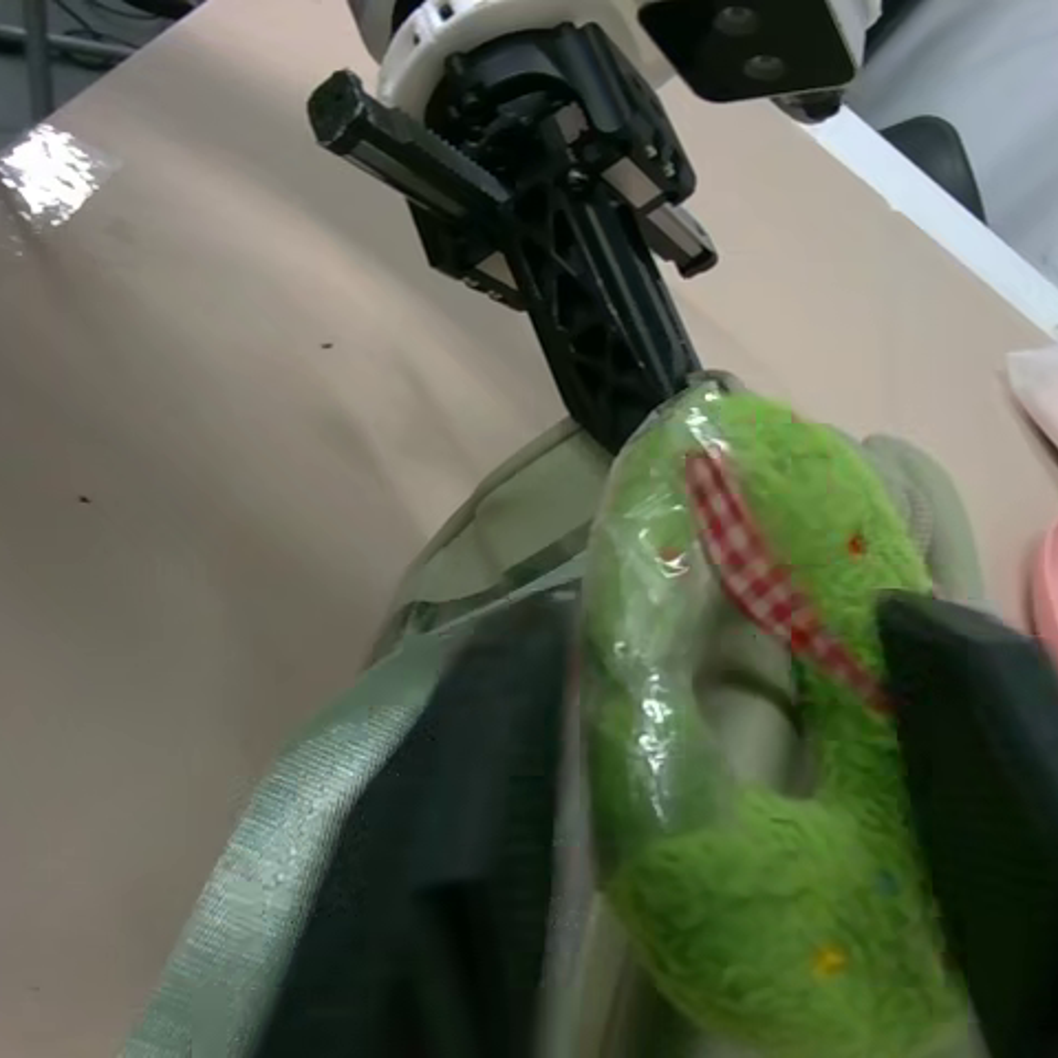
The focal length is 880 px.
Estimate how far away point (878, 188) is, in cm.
67.3
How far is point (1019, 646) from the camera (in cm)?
7.9
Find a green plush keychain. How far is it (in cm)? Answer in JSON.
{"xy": [774, 913], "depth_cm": 7.9}
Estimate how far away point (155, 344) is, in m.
0.26
